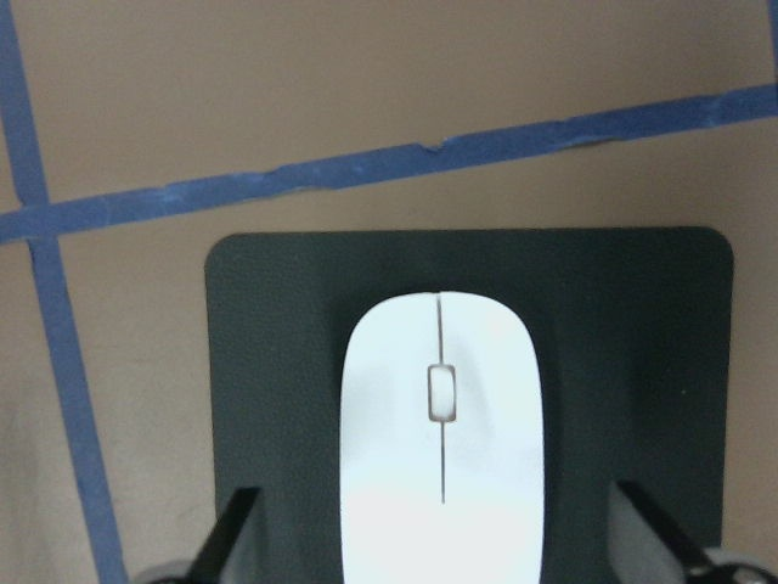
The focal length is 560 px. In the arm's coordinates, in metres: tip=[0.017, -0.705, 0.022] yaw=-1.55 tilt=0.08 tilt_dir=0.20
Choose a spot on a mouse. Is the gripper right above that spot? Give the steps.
Mouse: at (440, 450)
Going straight down, the gripper lands at: (431, 482)
Offset right in the picture ≈ 0.002 m
Offset up in the picture ≈ 0.010 m
Picture right, in the arm's axes = (cos(yaw), sin(yaw)) = (cos(-1.55), sin(-1.55)) = (0.021, -1.000)
Picture up, in the arm's axes = (-sin(yaw), cos(yaw)) = (1.000, 0.021)
Move = offset right · picture right + offset up · picture up = 0.002 · (0.021, -1.000) + 0.010 · (1.000, 0.021) = (0.010, -0.002) m
Goal = tip + move = (0.017, -0.705) + (0.010, -0.002) = (0.027, -0.707) m
Length of the move = √(0.010² + (-0.002)²) = 0.010 m
Lined up (within 0.02 m)? 0.010 < 0.02, so yes
